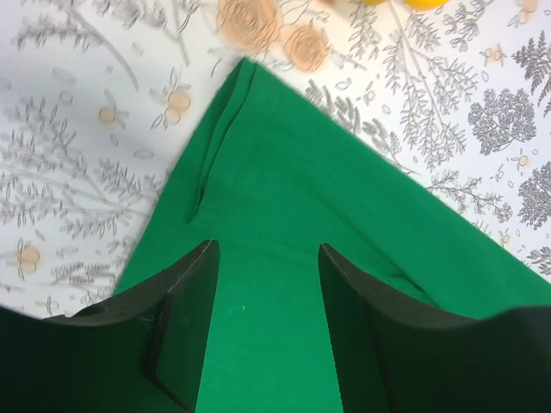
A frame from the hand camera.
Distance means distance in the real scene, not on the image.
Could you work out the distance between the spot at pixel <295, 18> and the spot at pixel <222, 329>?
21.9 cm
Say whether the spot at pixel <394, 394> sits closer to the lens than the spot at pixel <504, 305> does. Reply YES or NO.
YES
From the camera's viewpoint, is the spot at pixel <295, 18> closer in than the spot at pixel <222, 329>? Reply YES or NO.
YES
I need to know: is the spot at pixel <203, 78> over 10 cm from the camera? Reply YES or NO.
YES
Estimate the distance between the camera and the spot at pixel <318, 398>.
29.4 cm
